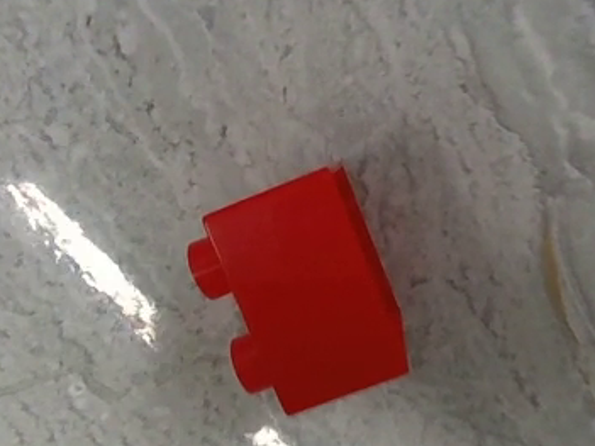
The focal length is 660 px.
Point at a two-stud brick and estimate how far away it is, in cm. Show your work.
Position in the image: (305, 290)
Opposite edges: (257, 194), (338, 399)
Span in pixels = √((338 - 257)² + (399 - 194)²) = 220 px
Real span ≈ 3.1 cm
Distance from the camera = focal length · real span / span in pixels = 660 · 3.1 / 220 = 9.3 cm
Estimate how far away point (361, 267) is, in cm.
9.2
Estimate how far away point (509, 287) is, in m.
0.123
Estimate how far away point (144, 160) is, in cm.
12.0
